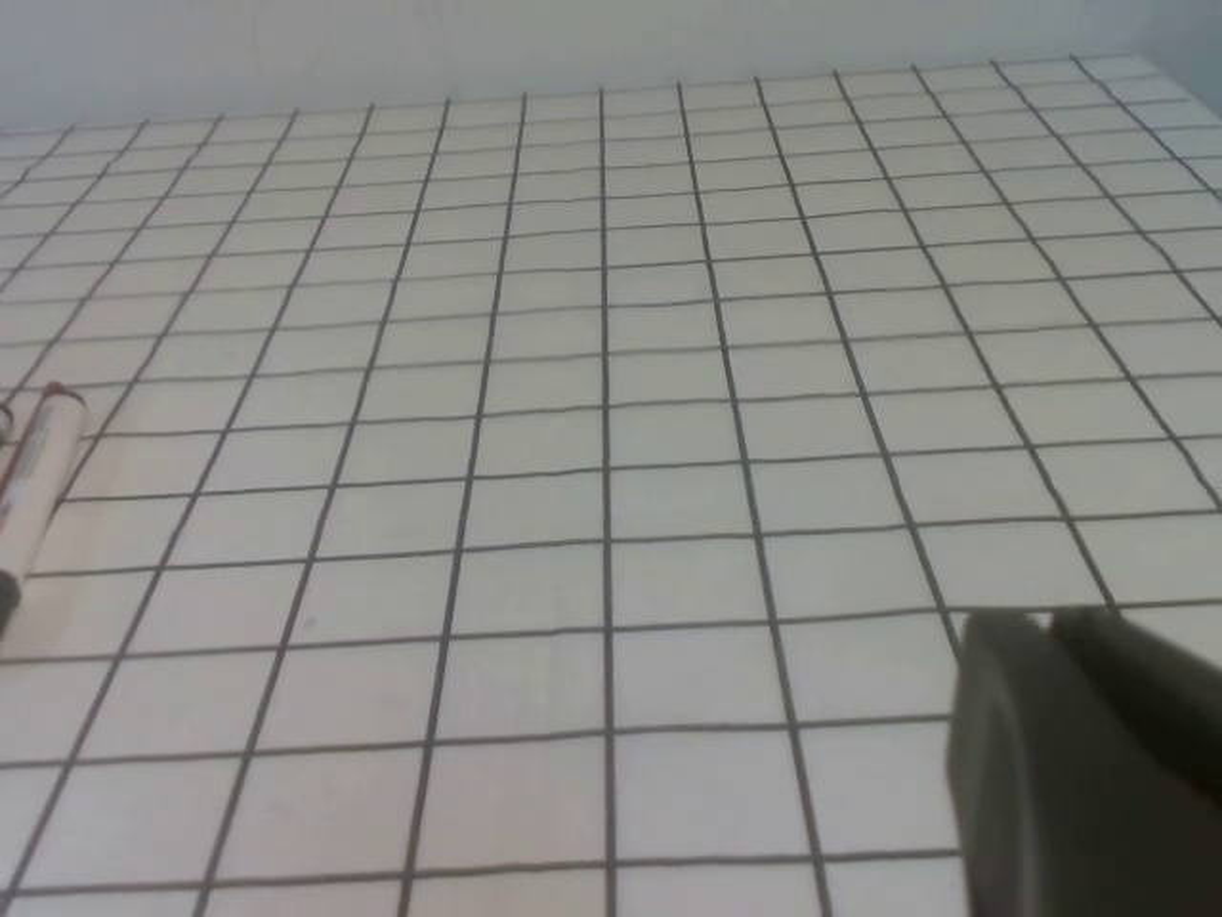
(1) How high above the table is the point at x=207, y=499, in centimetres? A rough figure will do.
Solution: 0
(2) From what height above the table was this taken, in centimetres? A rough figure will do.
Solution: 24
